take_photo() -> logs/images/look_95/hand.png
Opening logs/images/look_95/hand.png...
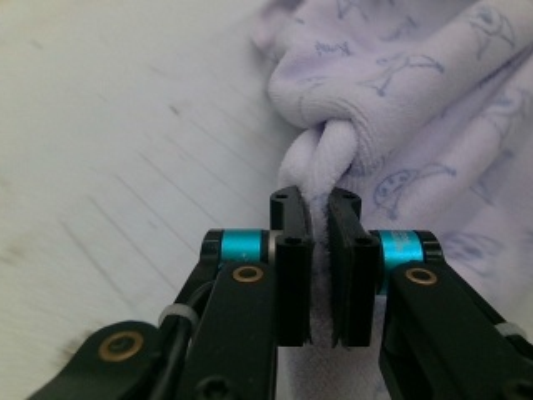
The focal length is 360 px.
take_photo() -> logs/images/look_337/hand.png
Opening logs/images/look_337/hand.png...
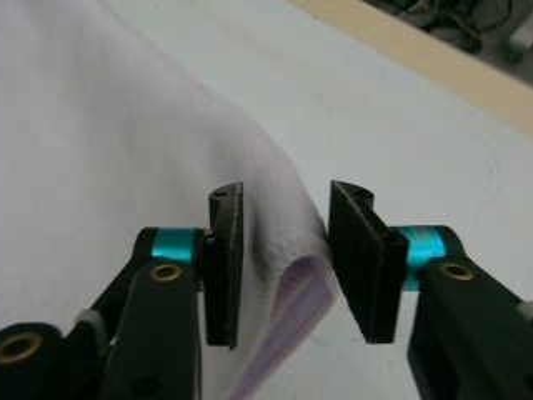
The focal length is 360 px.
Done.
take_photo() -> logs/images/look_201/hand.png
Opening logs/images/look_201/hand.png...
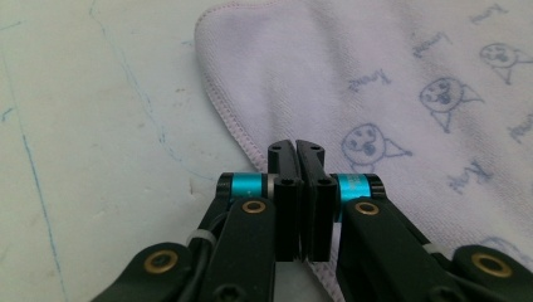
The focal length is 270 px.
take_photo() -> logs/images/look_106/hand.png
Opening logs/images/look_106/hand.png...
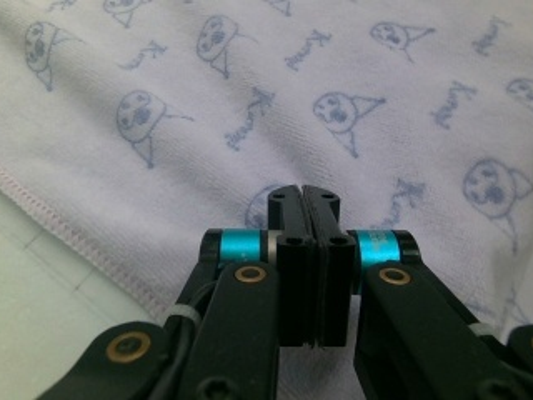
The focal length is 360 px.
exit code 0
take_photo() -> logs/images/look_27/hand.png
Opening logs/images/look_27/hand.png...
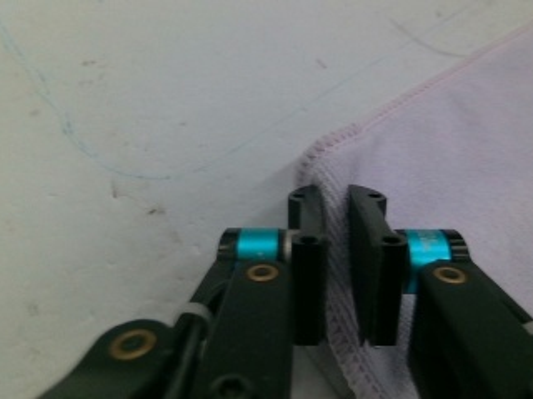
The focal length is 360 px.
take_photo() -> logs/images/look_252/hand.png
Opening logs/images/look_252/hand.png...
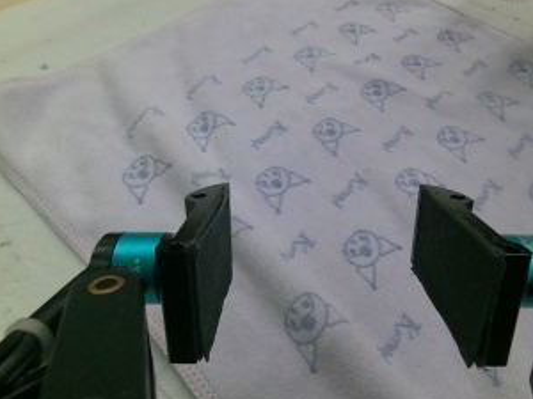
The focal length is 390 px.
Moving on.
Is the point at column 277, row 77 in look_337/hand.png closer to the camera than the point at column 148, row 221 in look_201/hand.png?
no
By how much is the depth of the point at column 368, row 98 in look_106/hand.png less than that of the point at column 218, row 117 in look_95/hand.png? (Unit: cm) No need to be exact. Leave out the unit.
9
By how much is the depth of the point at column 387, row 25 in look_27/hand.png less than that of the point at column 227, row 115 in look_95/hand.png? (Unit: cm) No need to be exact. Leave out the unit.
9
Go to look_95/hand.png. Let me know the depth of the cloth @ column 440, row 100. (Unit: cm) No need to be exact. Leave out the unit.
15
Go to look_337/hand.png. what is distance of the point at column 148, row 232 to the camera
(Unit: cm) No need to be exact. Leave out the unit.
8
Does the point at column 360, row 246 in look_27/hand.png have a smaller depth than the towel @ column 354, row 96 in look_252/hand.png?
yes
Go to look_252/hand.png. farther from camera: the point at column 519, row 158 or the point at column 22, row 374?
point at column 519, row 158
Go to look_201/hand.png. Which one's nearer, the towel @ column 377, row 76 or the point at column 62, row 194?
point at column 62, row 194
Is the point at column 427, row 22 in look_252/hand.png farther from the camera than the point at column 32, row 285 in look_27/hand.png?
yes
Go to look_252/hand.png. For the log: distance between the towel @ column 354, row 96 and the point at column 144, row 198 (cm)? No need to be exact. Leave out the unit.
15
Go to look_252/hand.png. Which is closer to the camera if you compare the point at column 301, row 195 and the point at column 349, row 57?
point at column 301, row 195
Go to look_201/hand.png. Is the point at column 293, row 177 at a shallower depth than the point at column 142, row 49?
yes
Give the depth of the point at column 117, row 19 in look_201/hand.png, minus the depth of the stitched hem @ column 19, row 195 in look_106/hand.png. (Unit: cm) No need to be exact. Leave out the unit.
4
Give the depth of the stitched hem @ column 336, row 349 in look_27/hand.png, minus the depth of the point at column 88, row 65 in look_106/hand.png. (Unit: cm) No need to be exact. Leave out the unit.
-6
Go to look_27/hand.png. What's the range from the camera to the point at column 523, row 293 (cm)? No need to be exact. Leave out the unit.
10
